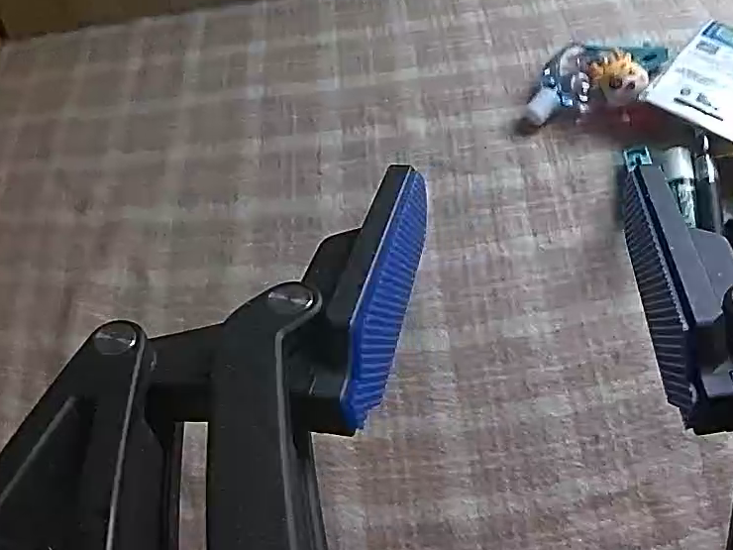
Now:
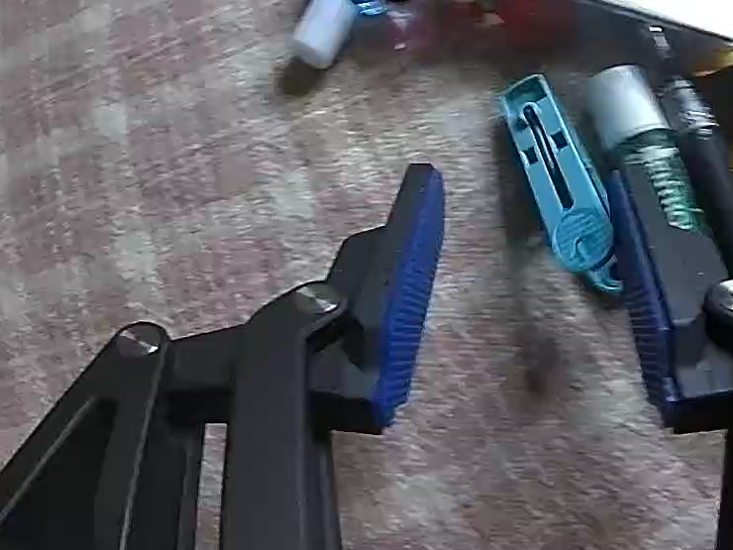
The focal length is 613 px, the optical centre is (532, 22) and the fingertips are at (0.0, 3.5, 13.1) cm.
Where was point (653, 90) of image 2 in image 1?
[692, 159]
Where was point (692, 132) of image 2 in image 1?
[704, 180]
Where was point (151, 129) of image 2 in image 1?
[440, 134]
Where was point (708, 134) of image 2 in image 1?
[712, 182]
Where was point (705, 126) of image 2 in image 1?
[712, 178]
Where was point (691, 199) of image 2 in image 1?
[698, 211]
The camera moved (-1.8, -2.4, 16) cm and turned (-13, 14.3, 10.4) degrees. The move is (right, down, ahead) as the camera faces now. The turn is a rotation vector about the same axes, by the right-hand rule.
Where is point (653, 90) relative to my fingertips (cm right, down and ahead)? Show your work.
Same point in image 1: (692, 159)
Lens distortion: too large to triangulate
Depth ≈ 14.5 cm
Right of the camera = (x - centre x) * depth / focal length = (653 - 532) * 14.5 / 613 = 2.9 cm
Down from the camera = (y - centre y) * depth / focal length = (90 - 22) * 14.5 / 613 = 1.6 cm
From the fingertips = (right, down, depth) - fingertips = (2.9, 1.6, 14.5) - (0.0, 3.5, 13.1) = (2.9, -1.9, 1.4) cm
Between the fingers? no
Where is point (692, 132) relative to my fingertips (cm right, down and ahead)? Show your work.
Same point in image 1: (704, 180)
Lens distortion: too large to triangulate
Depth ≈ 13.4 cm
Right of the camera = (x - centre x) * depth / focal length = (692 - 532) * 13.4 / 613 = 3.5 cm
Down from the camera = (y - centre y) * depth / focal length = (132 - 22) * 13.4 / 613 = 2.4 cm
From the fingertips = (right, down, depth) - fingertips = (3.5, 2.4, 13.4) - (0.0, 3.5, 13.1) = (3.5, -1.1, 0.3) cm
Between the fingers? maybe
